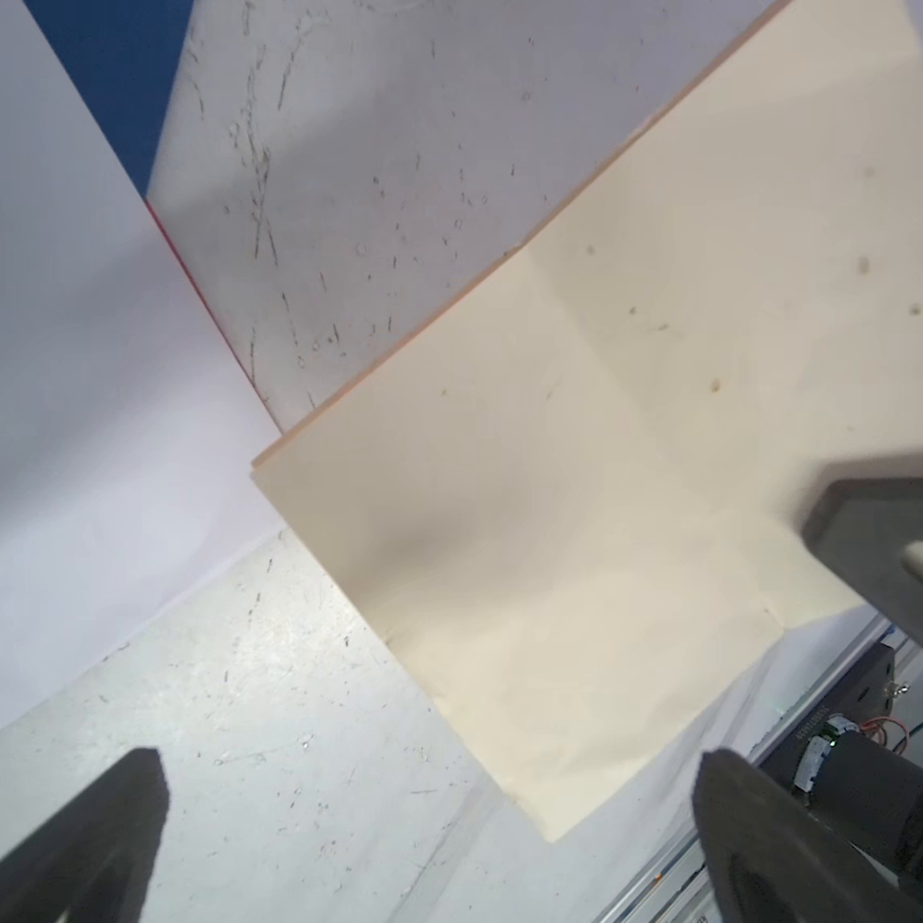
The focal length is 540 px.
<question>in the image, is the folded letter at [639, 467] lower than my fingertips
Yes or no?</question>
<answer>no</answer>
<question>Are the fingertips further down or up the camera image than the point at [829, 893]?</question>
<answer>up</answer>
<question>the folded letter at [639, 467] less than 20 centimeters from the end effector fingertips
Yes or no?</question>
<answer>yes</answer>
